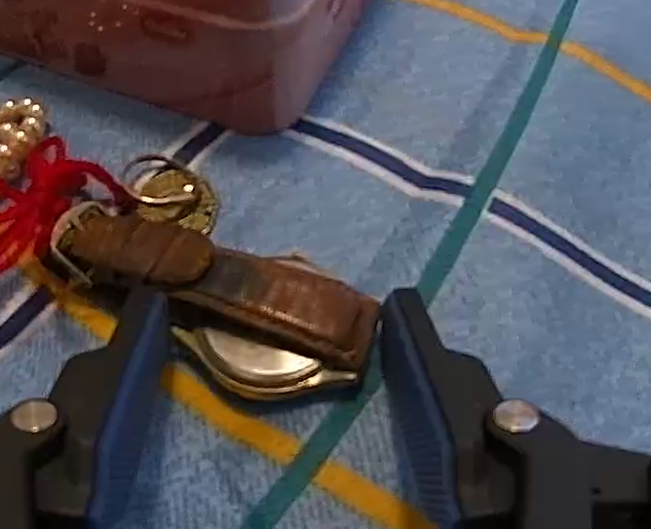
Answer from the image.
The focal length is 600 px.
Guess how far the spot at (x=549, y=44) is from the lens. It's 189 millimetres away.
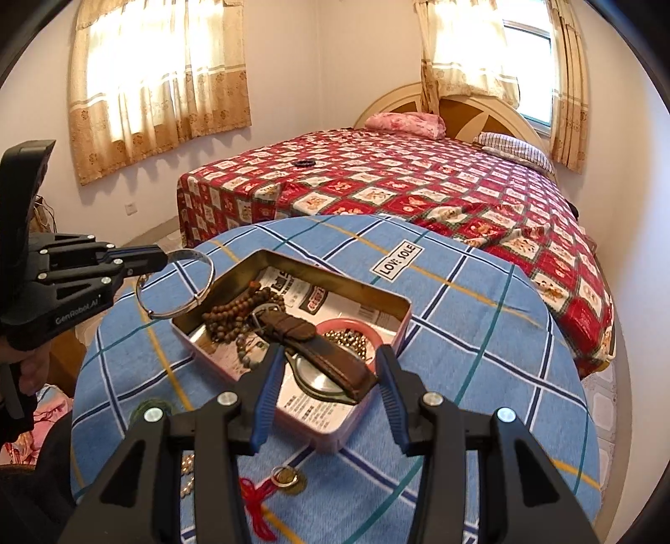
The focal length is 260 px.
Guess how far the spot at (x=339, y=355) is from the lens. It's 117 millimetres away.
